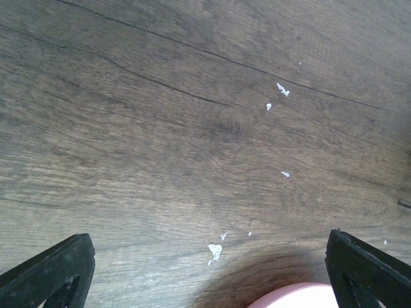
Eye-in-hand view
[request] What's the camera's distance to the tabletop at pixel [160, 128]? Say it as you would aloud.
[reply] seventeen centimetres
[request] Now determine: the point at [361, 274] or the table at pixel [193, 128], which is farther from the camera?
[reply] the table at pixel [193, 128]
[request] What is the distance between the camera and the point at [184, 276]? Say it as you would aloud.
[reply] nineteen centimetres
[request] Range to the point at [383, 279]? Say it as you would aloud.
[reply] six centimetres
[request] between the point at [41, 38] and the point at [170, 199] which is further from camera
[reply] the point at [170, 199]
